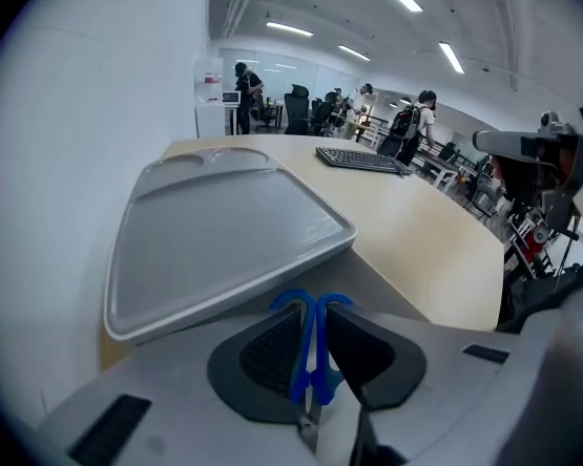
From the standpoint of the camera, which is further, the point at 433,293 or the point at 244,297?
the point at 433,293

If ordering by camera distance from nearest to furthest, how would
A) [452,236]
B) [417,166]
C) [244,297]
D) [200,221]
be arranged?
[244,297] < [200,221] < [452,236] < [417,166]

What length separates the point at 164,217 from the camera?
0.12 metres

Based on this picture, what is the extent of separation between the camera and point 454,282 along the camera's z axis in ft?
0.63

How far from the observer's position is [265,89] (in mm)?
3607

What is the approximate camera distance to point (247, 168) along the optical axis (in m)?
0.19

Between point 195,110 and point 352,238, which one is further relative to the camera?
point 195,110

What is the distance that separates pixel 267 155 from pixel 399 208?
0.34 metres

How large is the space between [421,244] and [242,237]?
0.33 meters

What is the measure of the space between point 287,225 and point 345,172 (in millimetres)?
400

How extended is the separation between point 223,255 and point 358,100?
13.577 ft

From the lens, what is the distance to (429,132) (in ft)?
4.01

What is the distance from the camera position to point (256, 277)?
9.4cm

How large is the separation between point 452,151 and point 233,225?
5102 mm

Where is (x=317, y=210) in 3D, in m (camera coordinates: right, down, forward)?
(0.026, -0.023, 0.155)

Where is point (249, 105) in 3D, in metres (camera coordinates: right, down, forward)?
(-0.817, -2.280, 2.377)

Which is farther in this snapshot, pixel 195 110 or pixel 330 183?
pixel 195 110

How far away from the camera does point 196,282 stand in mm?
88

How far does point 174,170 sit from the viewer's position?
0.588ft

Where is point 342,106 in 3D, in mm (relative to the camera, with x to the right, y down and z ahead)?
(1098, -2889, 2882)

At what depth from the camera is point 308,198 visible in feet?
0.55

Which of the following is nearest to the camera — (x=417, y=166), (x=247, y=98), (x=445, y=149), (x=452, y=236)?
(x=452, y=236)

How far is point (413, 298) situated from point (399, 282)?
0.098 ft
